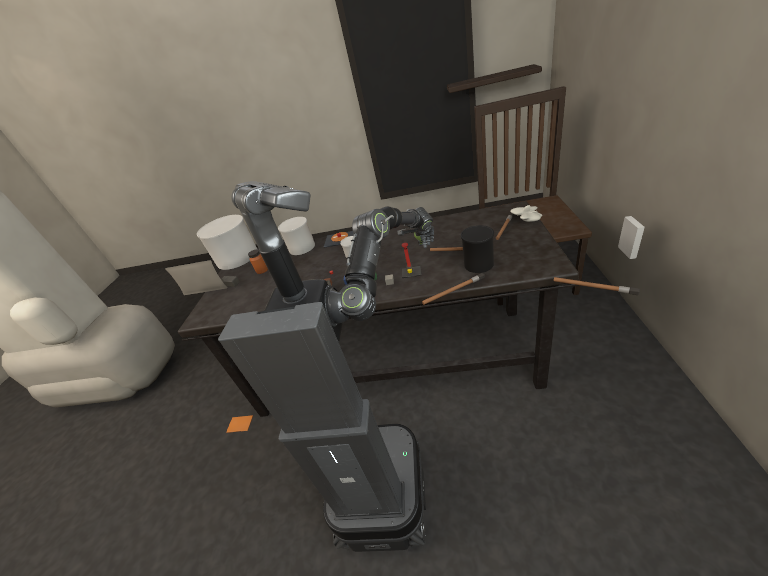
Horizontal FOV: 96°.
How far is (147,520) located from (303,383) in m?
1.620

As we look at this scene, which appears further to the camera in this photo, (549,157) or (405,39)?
(405,39)

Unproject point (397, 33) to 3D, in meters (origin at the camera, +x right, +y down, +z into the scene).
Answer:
(0.102, -1.920, 2.603)

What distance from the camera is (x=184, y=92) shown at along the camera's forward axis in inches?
116.73

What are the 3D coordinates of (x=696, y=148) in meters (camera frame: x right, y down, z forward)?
(1.329, -0.593, 1.467)

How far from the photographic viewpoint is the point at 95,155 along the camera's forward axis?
331.6 cm

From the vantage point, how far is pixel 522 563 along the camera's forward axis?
130.4 centimetres

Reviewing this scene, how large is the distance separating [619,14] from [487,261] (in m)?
1.624

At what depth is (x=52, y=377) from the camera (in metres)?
2.282

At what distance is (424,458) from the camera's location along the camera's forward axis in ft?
5.542

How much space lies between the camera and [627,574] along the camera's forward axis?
4.006 feet

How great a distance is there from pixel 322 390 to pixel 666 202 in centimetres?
188.0

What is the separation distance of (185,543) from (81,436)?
1269 millimetres

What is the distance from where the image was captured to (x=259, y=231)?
0.792 metres

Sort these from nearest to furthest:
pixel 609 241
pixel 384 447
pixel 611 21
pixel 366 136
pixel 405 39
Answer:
pixel 384 447
pixel 611 21
pixel 609 241
pixel 405 39
pixel 366 136

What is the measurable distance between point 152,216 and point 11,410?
2039 mm

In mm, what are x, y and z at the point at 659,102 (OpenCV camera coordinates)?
(1312, -883, 1643)

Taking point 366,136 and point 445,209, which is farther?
point 445,209

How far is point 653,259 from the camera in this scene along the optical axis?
1.864 m

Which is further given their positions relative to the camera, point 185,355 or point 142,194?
point 142,194

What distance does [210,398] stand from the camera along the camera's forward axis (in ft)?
7.531

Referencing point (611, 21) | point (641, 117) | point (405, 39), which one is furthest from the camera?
point (405, 39)

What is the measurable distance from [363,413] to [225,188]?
322.4cm
